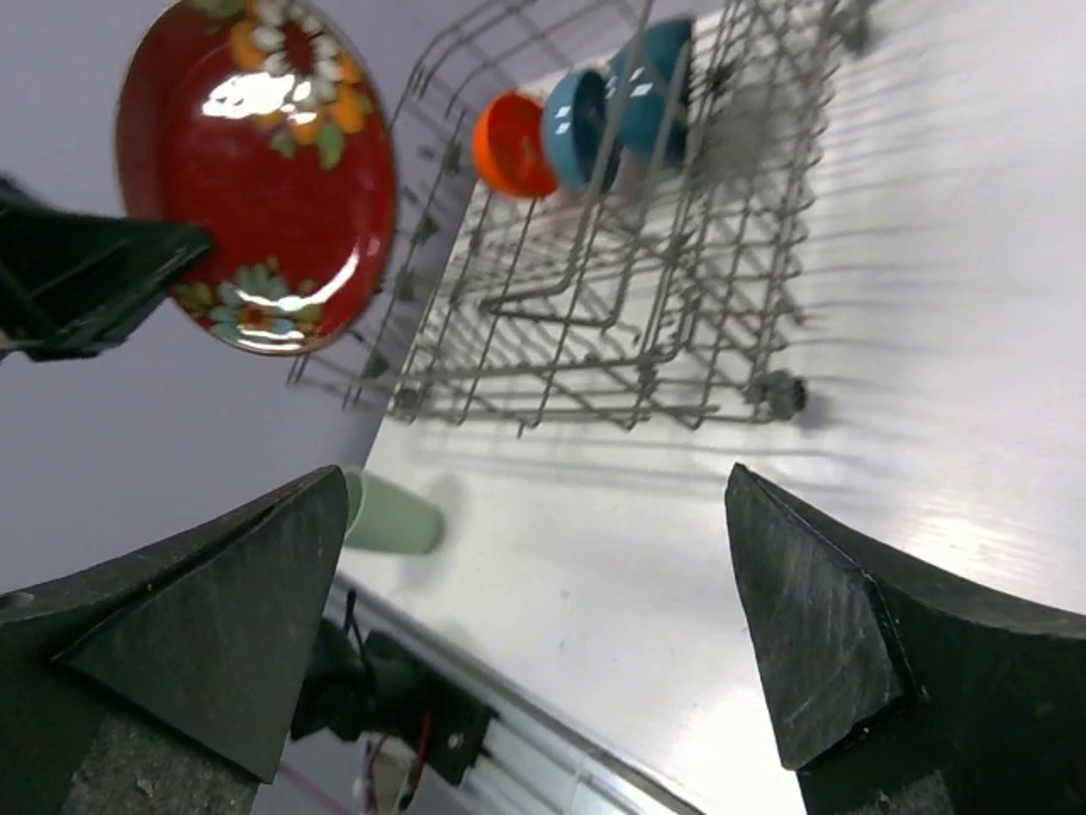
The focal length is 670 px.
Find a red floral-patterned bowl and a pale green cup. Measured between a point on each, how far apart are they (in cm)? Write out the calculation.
Red floral-patterned bowl: at (255, 136), depth ≈ 29.8 cm
Pale green cup: at (391, 518), depth ≈ 64.9 cm
Gap in the image plane ≈ 23.3 cm
Depth gap = 64.9 - 29.8 = 35.1 cm
Total distance = sqrt(gap in the image plane^2 + depth gap^2) = sqrt(23.3^2 + 35.1^2) = 42.1 cm
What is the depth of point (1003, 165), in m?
0.439
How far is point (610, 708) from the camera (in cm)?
49.1
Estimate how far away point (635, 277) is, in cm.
63.3
